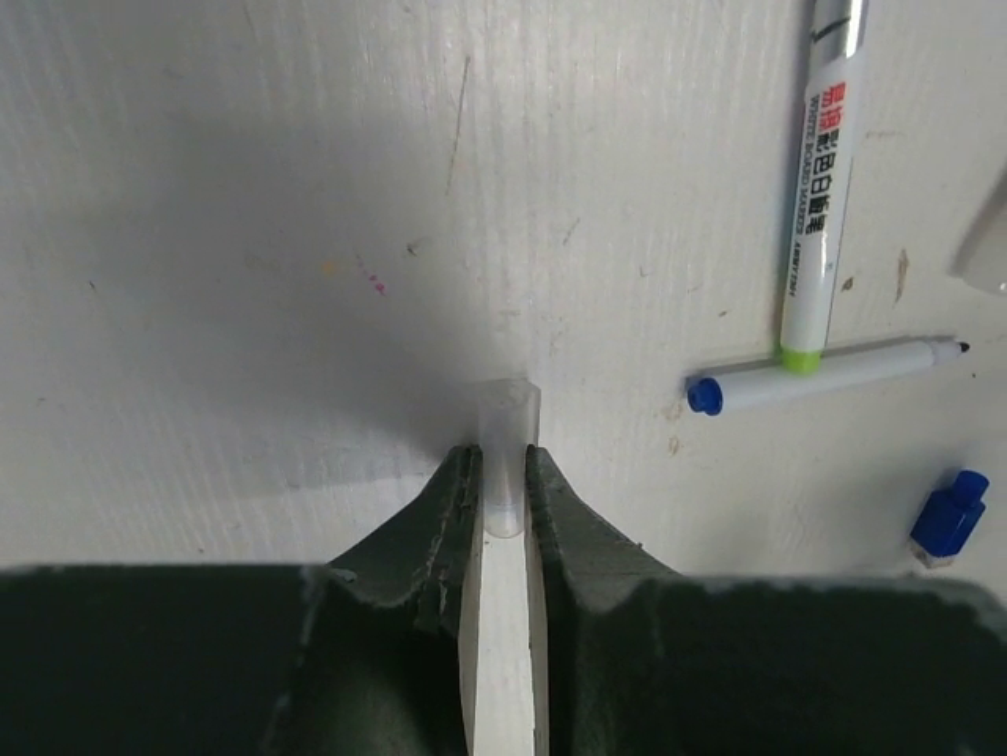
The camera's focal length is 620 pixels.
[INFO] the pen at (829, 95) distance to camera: 12cm
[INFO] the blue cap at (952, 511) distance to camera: 21cm
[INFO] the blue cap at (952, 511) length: 3cm
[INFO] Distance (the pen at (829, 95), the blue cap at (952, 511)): 17cm
